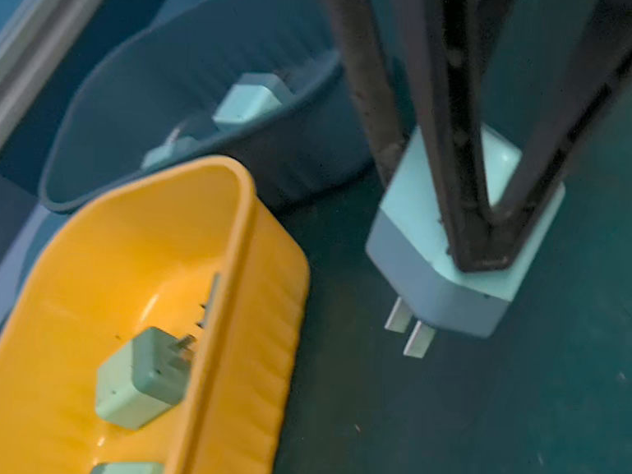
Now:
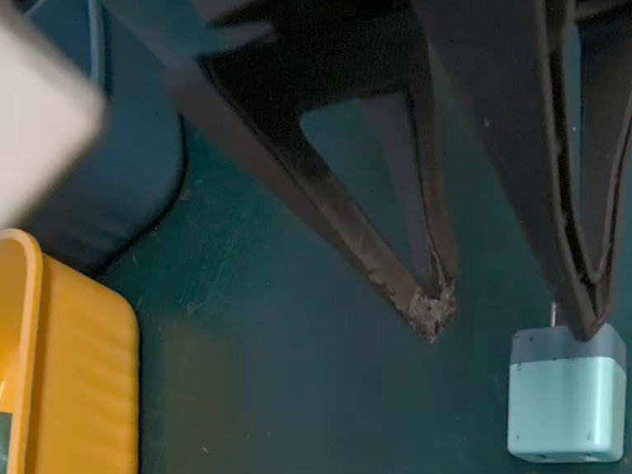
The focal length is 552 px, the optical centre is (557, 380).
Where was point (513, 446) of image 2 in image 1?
out of view
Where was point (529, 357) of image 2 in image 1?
out of view
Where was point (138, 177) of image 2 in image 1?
[346, 139]
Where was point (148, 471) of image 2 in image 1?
[289, 430]
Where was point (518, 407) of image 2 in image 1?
out of view
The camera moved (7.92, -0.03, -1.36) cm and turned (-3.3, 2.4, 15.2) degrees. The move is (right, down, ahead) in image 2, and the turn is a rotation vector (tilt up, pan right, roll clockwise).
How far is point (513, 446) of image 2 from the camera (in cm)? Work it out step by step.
Match in image 1: out of view, so can't triangulate
Estimated depth ≈ 20.2 cm
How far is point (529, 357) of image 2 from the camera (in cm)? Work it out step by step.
Match in image 1: out of view, so can't triangulate
Estimated depth ≈ 20.7 cm
